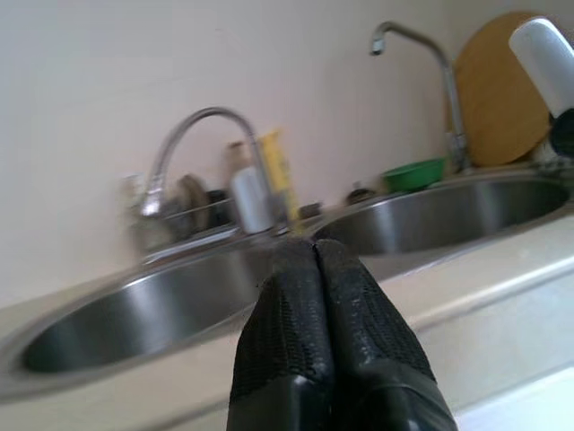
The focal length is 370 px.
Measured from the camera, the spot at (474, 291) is twenty-six centimetres away.
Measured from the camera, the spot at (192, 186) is sixty-eight centimetres away.
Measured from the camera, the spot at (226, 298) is sixty-seven centimetres away.
